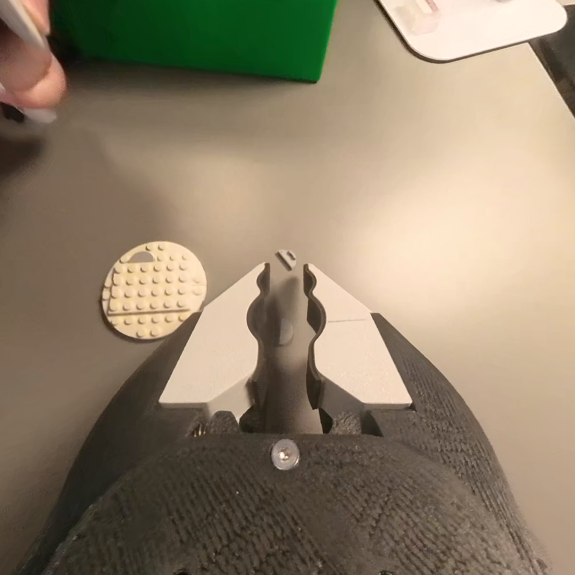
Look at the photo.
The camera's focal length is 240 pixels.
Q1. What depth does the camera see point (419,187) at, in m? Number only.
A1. 0.183

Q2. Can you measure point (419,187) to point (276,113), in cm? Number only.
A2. 12.8

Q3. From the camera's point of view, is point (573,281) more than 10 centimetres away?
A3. Yes

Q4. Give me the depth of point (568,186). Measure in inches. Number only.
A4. 7.4

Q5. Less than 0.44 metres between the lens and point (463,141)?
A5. Yes

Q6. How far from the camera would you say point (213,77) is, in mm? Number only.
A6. 204

